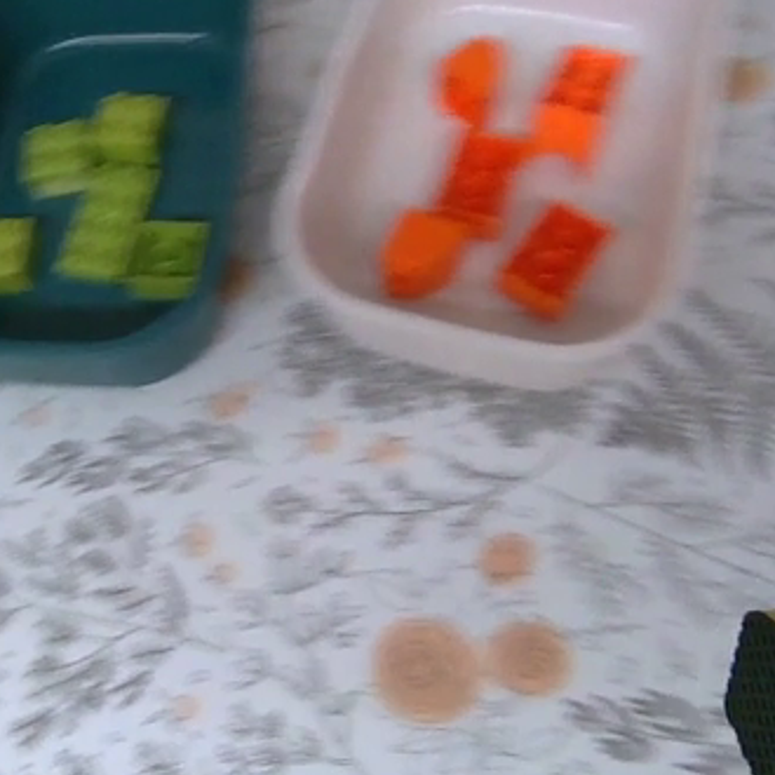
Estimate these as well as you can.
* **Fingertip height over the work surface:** 28.6 centimetres
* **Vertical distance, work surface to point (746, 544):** 0.0 centimetres
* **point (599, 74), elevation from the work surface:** 2.7 centimetres
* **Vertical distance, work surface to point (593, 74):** 2.7 centimetres
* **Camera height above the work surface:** 38.4 centimetres
